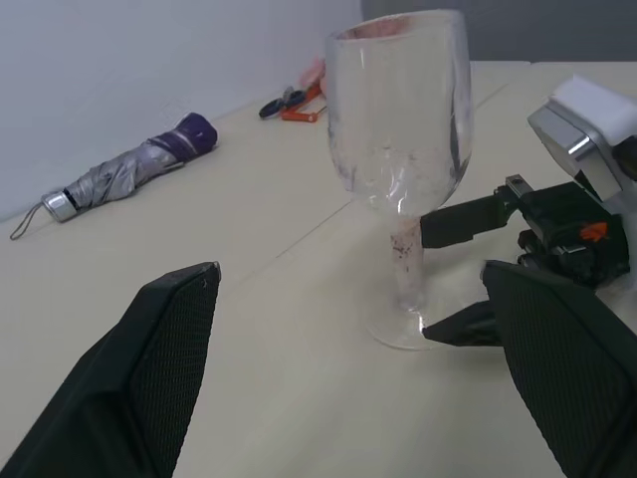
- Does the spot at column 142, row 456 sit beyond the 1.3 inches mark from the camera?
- Yep
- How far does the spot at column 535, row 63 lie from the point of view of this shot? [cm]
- 63.2 centimetres
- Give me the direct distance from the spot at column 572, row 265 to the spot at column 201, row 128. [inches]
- 18.9 inches
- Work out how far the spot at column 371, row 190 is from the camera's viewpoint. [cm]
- 18.6 centimetres
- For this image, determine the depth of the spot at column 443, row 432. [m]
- 0.197 metres
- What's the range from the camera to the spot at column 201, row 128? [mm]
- 541 millimetres
